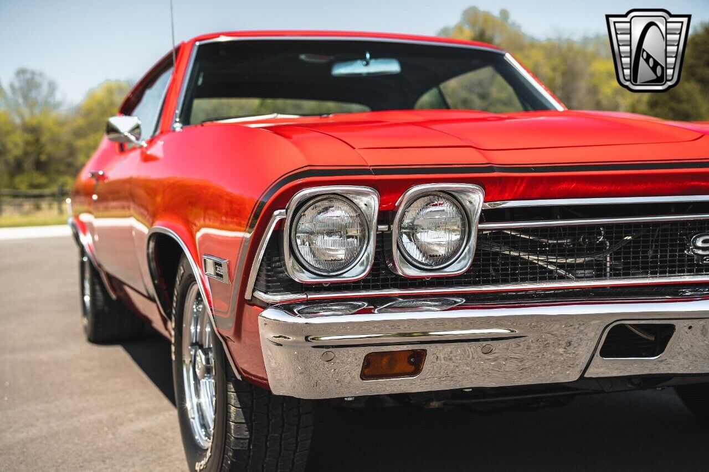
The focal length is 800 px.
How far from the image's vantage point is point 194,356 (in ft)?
8.93

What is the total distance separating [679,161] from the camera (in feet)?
6.84

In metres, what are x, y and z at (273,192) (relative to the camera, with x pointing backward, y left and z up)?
(-1.91, 0.19, 0.10)

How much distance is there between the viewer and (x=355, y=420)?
3.25 metres

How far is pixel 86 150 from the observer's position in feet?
221

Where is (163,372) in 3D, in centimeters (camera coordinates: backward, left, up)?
(-419, 100, -72)

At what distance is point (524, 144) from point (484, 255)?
0.33m

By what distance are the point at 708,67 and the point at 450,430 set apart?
39.9m

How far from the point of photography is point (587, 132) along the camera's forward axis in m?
2.23

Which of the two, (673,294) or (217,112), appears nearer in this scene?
(673,294)

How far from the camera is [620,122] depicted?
2.44 meters

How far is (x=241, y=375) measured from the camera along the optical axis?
2143 mm

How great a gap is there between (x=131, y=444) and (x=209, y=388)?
58 centimetres

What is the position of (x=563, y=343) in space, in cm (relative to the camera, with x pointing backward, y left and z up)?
(-198, -52, -27)

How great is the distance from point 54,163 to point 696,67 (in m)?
42.2

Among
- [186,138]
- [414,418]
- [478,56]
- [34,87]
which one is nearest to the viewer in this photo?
[186,138]

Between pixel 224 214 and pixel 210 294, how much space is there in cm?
24

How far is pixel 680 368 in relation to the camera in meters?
2.09

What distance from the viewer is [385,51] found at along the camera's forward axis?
147 inches

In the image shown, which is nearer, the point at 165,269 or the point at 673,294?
the point at 673,294

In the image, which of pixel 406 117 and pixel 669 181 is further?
pixel 406 117

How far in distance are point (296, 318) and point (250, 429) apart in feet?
1.83

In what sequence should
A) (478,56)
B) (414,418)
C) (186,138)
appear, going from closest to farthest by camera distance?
(186,138) → (414,418) → (478,56)
